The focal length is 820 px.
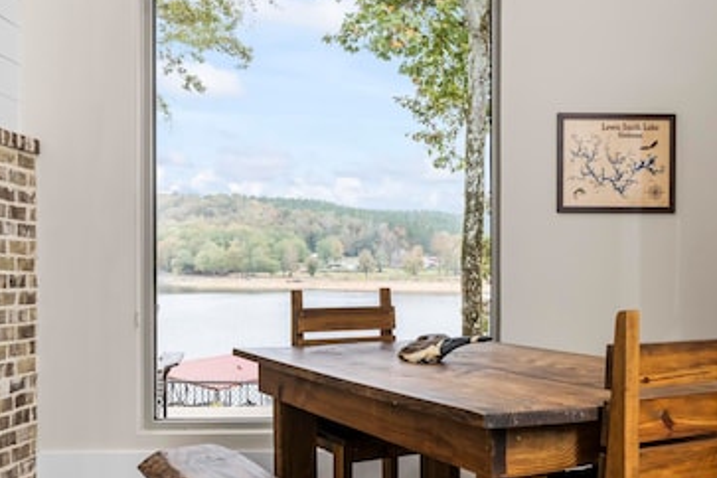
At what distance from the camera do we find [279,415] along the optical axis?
2.95 meters

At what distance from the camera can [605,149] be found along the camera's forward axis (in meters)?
3.97

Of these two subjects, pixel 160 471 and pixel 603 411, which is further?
pixel 160 471

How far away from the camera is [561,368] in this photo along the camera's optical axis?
7.94 ft

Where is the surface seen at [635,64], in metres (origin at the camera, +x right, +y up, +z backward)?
(1.37, 0.86, -4.00)

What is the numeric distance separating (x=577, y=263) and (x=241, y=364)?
70.4 inches

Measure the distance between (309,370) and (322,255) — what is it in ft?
5.97

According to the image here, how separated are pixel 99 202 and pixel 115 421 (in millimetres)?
1078

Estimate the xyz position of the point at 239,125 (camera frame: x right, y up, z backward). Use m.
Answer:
(-0.60, 0.58, -4.32)

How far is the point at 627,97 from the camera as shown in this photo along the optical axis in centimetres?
399

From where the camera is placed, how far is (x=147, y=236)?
421cm

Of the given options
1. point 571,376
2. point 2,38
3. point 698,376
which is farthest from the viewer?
point 2,38

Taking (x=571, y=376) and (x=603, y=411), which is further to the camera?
(x=571, y=376)

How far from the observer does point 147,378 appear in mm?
4167

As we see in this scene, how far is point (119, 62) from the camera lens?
4.16m

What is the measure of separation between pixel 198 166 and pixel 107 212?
51 centimetres

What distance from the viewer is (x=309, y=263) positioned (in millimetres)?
4293

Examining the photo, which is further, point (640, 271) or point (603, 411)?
point (640, 271)

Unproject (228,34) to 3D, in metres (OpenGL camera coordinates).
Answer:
(-0.66, 1.04, -4.32)

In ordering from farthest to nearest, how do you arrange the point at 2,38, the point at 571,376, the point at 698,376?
1. the point at 2,38
2. the point at 571,376
3. the point at 698,376

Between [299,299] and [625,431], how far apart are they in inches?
79.0

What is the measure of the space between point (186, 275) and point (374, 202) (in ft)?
3.40

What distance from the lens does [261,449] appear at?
4.06 m
